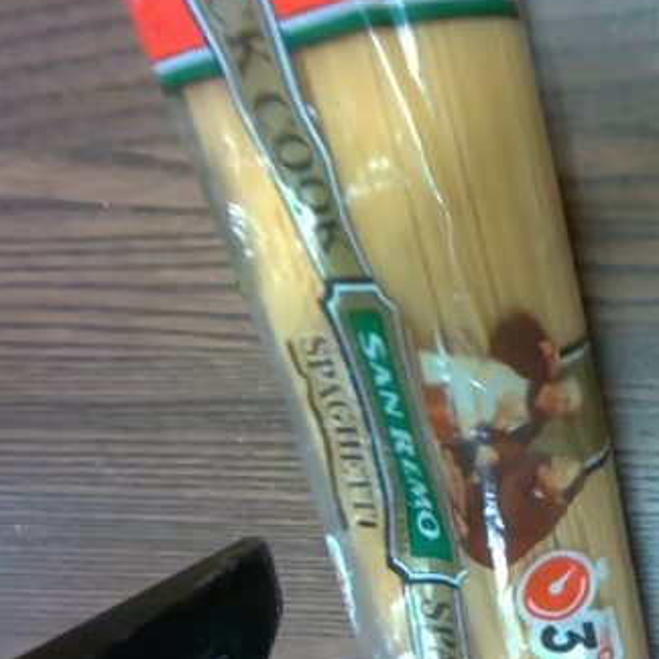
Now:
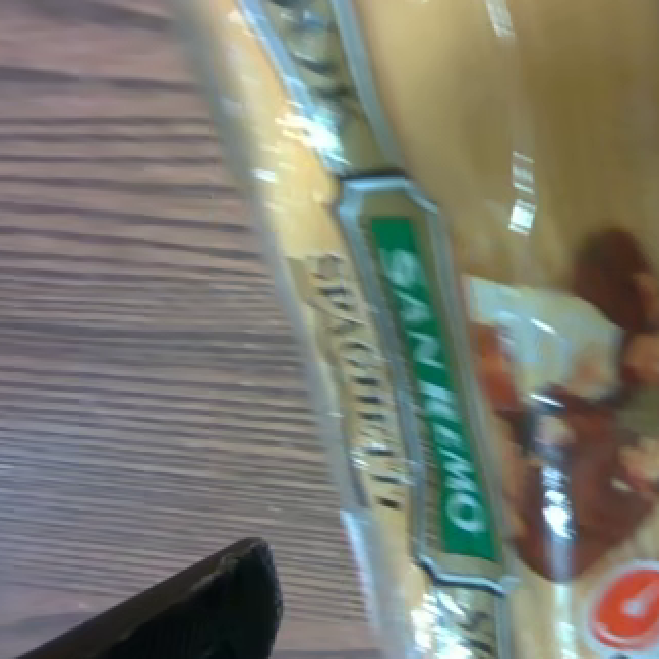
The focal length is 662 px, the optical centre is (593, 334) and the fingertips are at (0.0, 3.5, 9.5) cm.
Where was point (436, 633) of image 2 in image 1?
[410, 624]
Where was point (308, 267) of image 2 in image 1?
[301, 346]
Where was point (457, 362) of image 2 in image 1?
[414, 412]
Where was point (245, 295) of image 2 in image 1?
[239, 368]
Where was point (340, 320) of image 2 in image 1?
[326, 385]
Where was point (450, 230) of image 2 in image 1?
[405, 319]
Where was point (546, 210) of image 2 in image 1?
[471, 302]
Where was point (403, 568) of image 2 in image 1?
[381, 574]
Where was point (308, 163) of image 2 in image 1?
[304, 272]
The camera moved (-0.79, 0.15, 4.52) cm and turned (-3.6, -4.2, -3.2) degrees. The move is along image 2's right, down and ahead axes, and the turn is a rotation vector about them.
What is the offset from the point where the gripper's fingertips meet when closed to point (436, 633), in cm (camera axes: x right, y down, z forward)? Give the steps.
Same point in image 1: (410, 624)
Lens distortion: small
With the camera's turn undone = (410, 624) rotated by (3.6, 4.2, 3.2) degrees = (451, 562)
Parallax in y = 562 - 633 = -71 px
Pixels from centre = 562 - 334 = 228 px
Depth = (focal length × move down - pixels from centre × move ahead) / parallax = (662 × 0.15 - 228 × 4.52) / (-71) = (99.3 - 1030.56) / (-71) = -931.26 / (-71) = 13.1 cm
Right of the camera = (x - centre x) × depth / focal length = (436 - 593) × 13.1 / 662 = -3.1 cm
Down from the camera = (y - centre y) × depth / focal length = (633 - 334) × 13.1 / 662 = 5.9 cm
Offset = (right, down, depth) - fingertips = (-3.1, 5.9, 13.1) - (0.0, 3.5, 9.5) = (-3.1, 2.4, 3.6) cm
Would the fingertips close on that exact spot? no
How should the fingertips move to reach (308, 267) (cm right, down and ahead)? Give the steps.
Same point in image 1: (301, 346)
Lens distortion: small
With the camera's turn undone = (301, 346) rotated by (3.6, 4.2, 3.2) degrees = (358, 290)
Parallax in x = 358 - 308 = 50 px
Pixels from centre = 358 - 593 = -235 px
Depth = (focal length × move right - pixels from centre × move ahead) / parallax = (662 × (-0.79) - (-235) × 4.52) / 50 = (-522.98 - (-1062.2)) / 50 = 539.22 / 50 = 10.8 cm
Right of the camera = (x - centre x) × depth / focal length = (308 - 593) × 10.8 / 662 = -4.6 cm
Down from the camera = (y - centre y) × depth / focal length = (267 - 334) × 10.8 / 662 = -1.1 cm
Offset = (right, down, depth) - fingertips = (-4.6, -1.1, 10.8) - (0.0, 3.5, 9.5) = (-4.6, -4.6, 1.3) cm
Would the fingertips close on that exact spot? no
